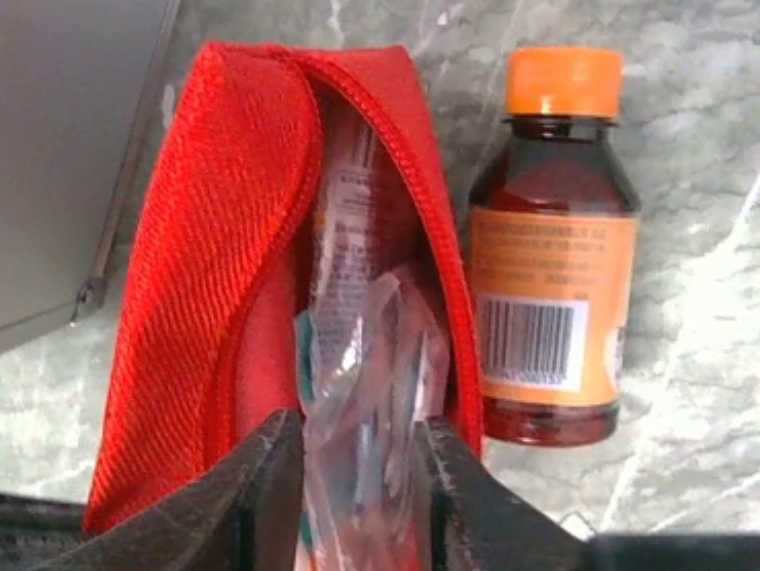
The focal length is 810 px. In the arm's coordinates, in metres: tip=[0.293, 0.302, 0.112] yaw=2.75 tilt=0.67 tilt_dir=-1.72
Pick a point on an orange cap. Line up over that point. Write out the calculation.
Orange cap: at (563, 83)
Going straight down, the gripper lands at: (393, 390)
Error right in the image ≈ 0.033 m
Error up in the image ≈ 0.065 m
Image right, in the arm's axes = (cos(yaw), sin(yaw)) = (cos(2.75), sin(2.75)) = (-0.924, 0.382)
Image up, in the arm's axes = (-sin(yaw), cos(yaw)) = (-0.382, -0.924)
Move = error right × image right + error up × image up = 0.033 × (-0.924, 0.382) + 0.065 × (-0.382, -0.924) = (-0.055, -0.047) m
Target = tip + move = (0.293, 0.302) + (-0.055, -0.047) = (0.238, 0.255) m
Distance to move = √((-0.055)² + (-0.047)²) = 0.072 m
Lined up to begin with (within 0.02 m)? 0.072 ≥ 0.02, so no
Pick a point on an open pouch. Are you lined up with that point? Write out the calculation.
Open pouch: at (200, 278)
Going straight down, the gripper lands at: (393, 390)
Error right in the image ≈ -0.029 m
Error up in the image ≈ 0.027 m
Image right, in the arm's axes = (cos(yaw), sin(yaw)) = (cos(2.75), sin(2.75)) = (-0.924, 0.382)
Image up, in the arm's axes = (-sin(yaw), cos(yaw)) = (-0.382, -0.924)
Move = error right × image right + error up × image up = -0.029 × (-0.924, 0.382) + 0.027 × (-0.382, -0.924) = (0.016, -0.036) m
Target = tip + move = (0.293, 0.302) + (0.016, -0.036) = (0.309, 0.266) m
Distance to move = √(0.016² + (-0.036)²) = 0.039 m
Lined up (within 0.02 m)? 0.039 ≥ 0.02, so no
